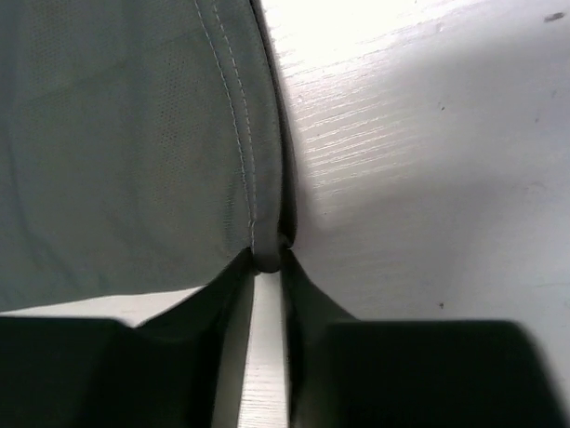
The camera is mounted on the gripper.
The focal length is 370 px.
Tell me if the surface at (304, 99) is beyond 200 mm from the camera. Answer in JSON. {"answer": false}
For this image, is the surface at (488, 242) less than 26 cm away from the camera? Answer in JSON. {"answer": true}
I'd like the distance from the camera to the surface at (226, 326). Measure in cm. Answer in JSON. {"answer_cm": 7.6}
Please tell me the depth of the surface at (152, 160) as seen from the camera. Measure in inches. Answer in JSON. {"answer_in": 6.0}
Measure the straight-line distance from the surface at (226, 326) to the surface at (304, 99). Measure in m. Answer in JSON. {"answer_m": 0.081}
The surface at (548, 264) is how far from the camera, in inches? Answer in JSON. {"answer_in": 4.8}
